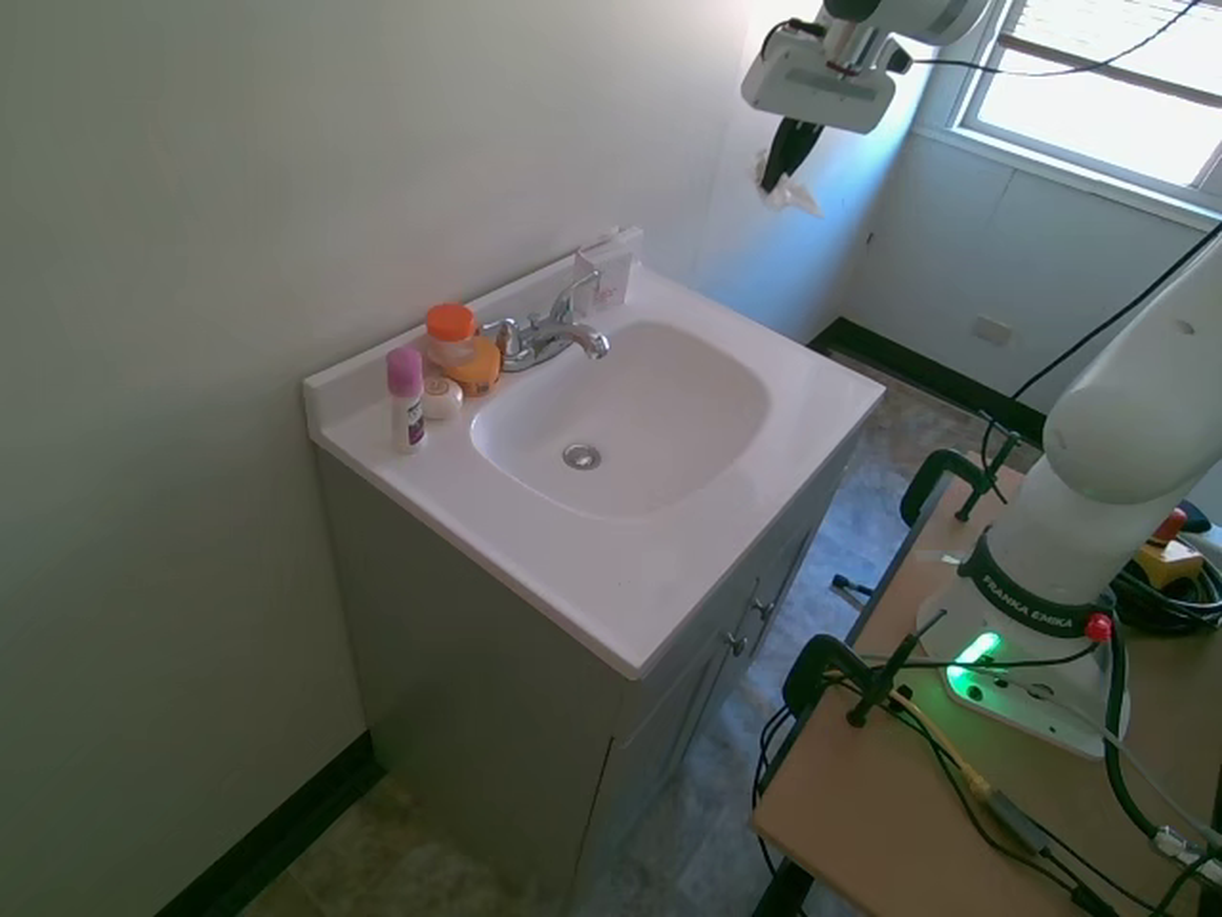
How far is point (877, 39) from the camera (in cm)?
81.8
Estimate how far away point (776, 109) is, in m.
0.872
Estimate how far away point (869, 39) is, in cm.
81.5
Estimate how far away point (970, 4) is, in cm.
72.0
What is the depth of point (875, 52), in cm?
83.2
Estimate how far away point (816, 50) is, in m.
0.836
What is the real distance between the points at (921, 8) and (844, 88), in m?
0.177
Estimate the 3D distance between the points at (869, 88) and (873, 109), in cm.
2.9
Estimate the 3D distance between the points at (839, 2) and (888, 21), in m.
0.058
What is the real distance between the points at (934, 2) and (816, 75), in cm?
16.7
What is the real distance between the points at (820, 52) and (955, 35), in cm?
14.6
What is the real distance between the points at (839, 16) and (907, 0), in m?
0.062
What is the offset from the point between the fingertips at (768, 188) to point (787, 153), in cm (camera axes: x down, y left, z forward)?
-2.6, -1.4, -4.6
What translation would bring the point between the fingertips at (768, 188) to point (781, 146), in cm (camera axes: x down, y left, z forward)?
-3.4, -0.6, -5.1
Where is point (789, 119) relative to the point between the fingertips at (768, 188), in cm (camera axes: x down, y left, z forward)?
-5.6, -0.9, -7.6
